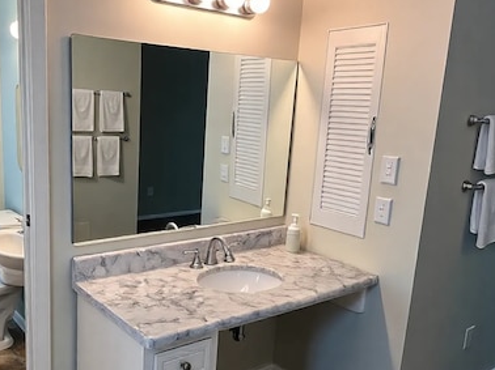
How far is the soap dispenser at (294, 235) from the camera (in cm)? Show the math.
Edges: (294, 213), (292, 253)
Actual size ≈ 20.7 cm
Size in pixels = sqrt((294 - 292)^2 + (253 - 213)^2) = 40 px
Focal length ≈ 480 px
Distance from the camera = focal length * actual size / size in pixels = 480 * 20.7 / 40 = 248.4 cm
